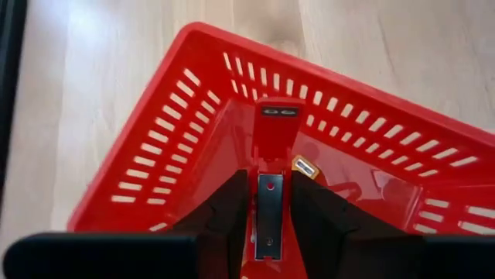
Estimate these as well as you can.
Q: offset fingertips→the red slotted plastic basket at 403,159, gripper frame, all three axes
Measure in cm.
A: right by 6.9 centimetres; up by 0.2 centimetres; forward by 2.0 centimetres
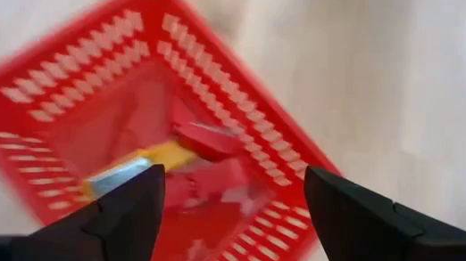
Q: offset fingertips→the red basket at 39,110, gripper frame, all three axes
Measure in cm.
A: left by 10.4 centimetres; up by 1.0 centimetres; forward by 5.5 centimetres
